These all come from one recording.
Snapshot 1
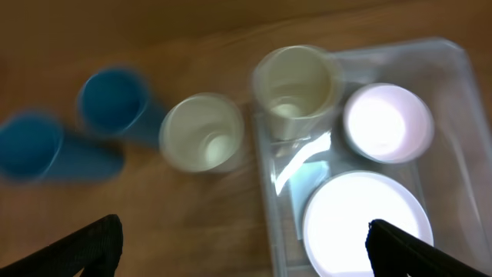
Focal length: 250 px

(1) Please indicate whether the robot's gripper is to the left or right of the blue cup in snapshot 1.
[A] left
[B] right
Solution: [B] right
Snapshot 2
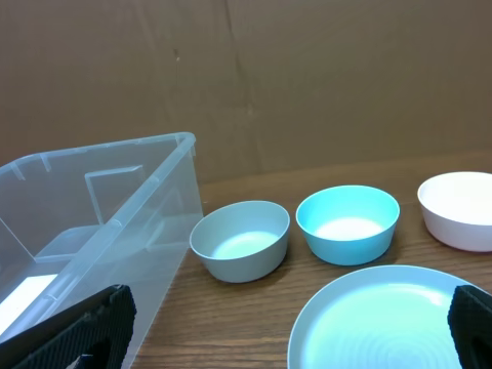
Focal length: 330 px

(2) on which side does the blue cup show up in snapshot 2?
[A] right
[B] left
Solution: [A] right
